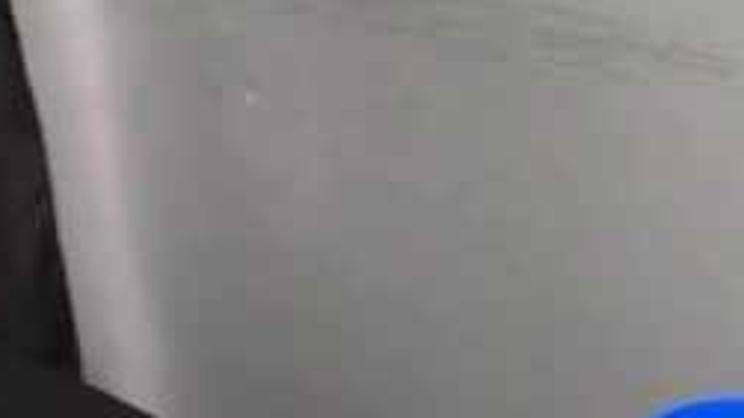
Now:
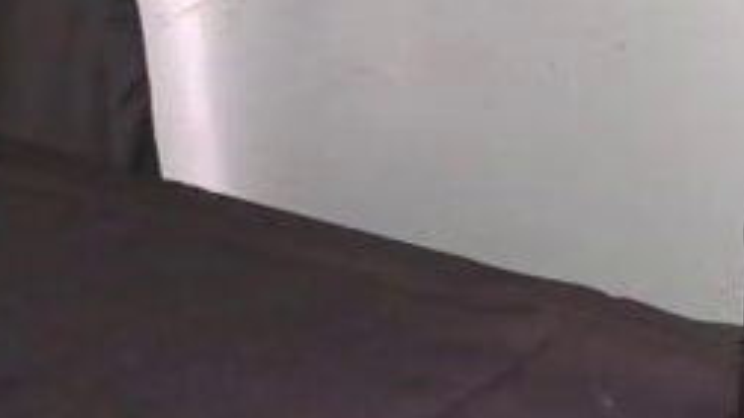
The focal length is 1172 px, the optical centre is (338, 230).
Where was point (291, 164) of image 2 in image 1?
[203, 266]
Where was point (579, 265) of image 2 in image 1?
[490, 399]
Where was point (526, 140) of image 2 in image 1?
[435, 272]
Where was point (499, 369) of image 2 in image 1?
out of view
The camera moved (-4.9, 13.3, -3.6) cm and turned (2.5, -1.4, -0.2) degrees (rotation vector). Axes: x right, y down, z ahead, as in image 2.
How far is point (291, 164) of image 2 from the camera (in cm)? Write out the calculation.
In image 1: (203, 266)
Lens distortion: small
Corrected for the turn = (203, 266) rotated by (-2.5, 1.4, 0.2) degrees = (231, 317)
Disparity in y = 317 - 164 = 153 px
Pixels from centre = 317 - 230 = 87 px
Depth = (focal length · move down - pixels from centre · move ahead) / disparity = (1172 · 13.3 - 87 · (-3.6)) / 153 = (15587.6 - (-313.2)) / 153 = 15900.8 / 153 = 103.9 cm
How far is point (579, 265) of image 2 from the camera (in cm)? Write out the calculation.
In image 1: (490, 399)
Lens distortion: small
Corrected for the turn = (490, 399) rotated by (-2.5, 1.4, 0.2) degrees = (520, 453)
Disparity in y = 453 - 265 = 188 px
Pixels from centre = 453 - 230 = 223 px
Depth = (focal length · move down - pixels from centre · move ahead) / disparity = (1172 · 13.3 - 223 · (-3.6)) / 188 = (15587.6 - (-802.8)) / 188 = 16390.4 / 188 = 87.2 cm
